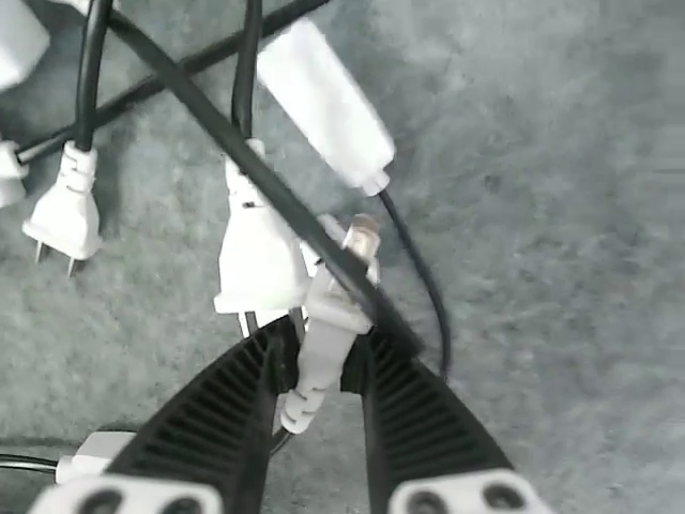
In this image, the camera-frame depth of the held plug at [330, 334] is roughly 11.7 cm.
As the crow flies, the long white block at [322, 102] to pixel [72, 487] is 11.4 cm.
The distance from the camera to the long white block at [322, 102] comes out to 14.5 cm.
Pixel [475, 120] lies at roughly 17.5 cm from the camera.
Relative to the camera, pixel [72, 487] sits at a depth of 7.1 cm.
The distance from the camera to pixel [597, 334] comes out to 20.3 cm.
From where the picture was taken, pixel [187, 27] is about 16.2 cm away.
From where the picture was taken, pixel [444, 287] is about 19.5 cm away.
